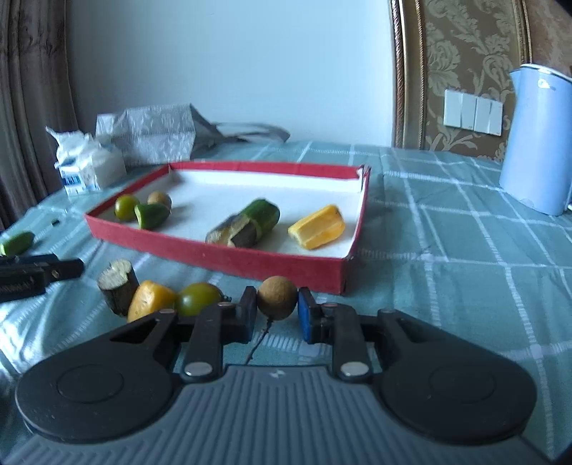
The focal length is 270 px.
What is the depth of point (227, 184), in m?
0.387
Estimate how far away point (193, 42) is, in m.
0.649
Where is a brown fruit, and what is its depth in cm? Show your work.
Position in the image: (277, 297)
Opposite edges: (266, 316), (288, 279)
Apparent size = sqrt((288 - 266)^2 + (316 - 279)^2) = 43 px
Real size: about 2.1 cm
Distance = focal length * real size / apparent size = 270 * 2.1 / 43 = 13.2 cm
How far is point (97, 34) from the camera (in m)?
0.669
